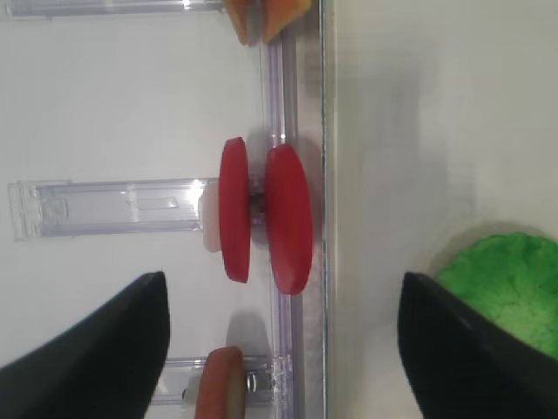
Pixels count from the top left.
Estimate depth: point x=333, y=318. Report lengths in centimetres. Reply in plain English.
It's 29.4 cm away.
depth from camera for point x=306, y=44
Report lengths in centimetres. Reply in plain English.
26.5 cm from the camera.
Measure the straight-line distance from point x=235, y=333 to point x=333, y=318. Report lengths in centimetres. Reply in plain English.
About 6.9 cm.
how far is point x=182, y=131 from point x=543, y=230 in real life
Report lengths in centimetres. Reply in plain English.
They're about 24.4 cm apart.
How much distance separates the camera from point x=373, y=47? Report lengths in centimetres. Reply in plain English.
Maybe 26.6 cm.
What's the camera depth reading for point x=43, y=52? Report lengths in centimetres. Reply in plain English.
It's about 27.1 cm away.
